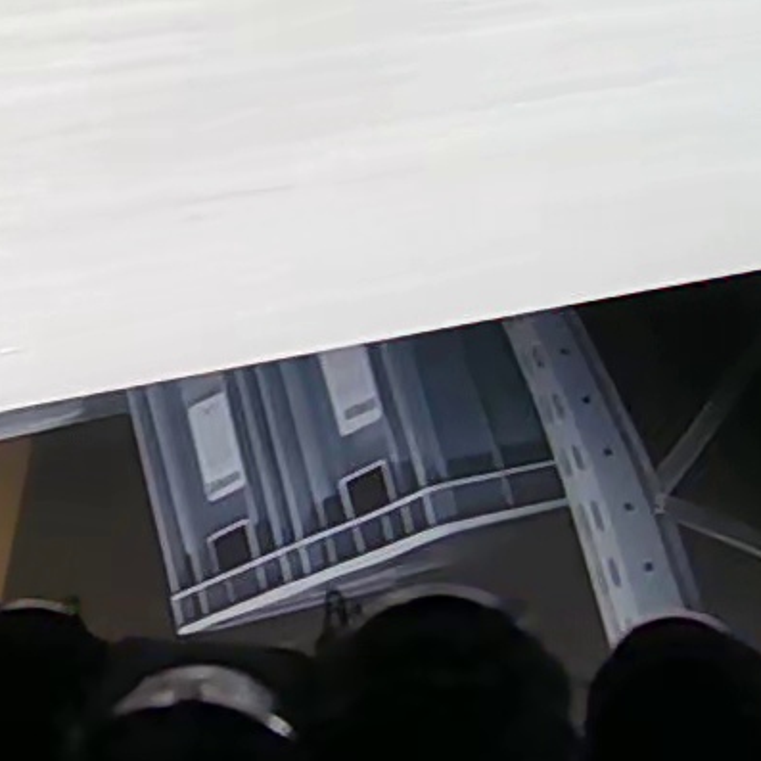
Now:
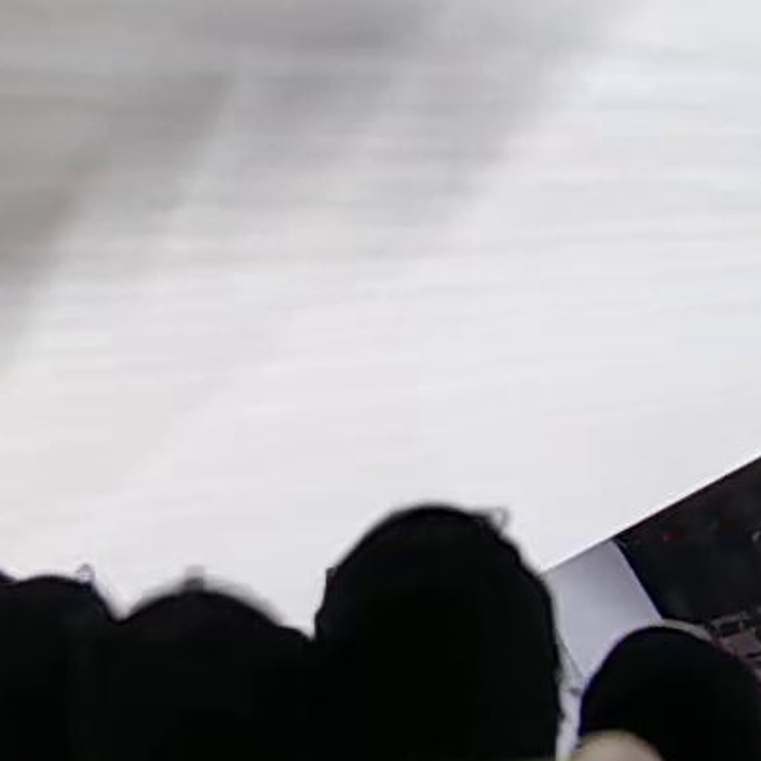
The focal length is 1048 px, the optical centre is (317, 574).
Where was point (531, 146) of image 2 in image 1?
out of view
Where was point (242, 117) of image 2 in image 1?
out of view
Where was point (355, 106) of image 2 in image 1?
out of view
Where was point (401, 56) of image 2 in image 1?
out of view
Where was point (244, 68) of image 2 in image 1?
out of view
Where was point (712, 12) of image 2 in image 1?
out of view
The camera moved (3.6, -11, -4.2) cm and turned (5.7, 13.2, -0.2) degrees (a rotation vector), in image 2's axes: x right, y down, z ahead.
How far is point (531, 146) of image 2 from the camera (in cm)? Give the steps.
In image 1: out of view, so can't triangulate
Estimated depth ≈ 14.3 cm
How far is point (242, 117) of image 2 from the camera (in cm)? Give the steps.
In image 1: out of view, so can't triangulate
Estimated depth ≈ 12.0 cm
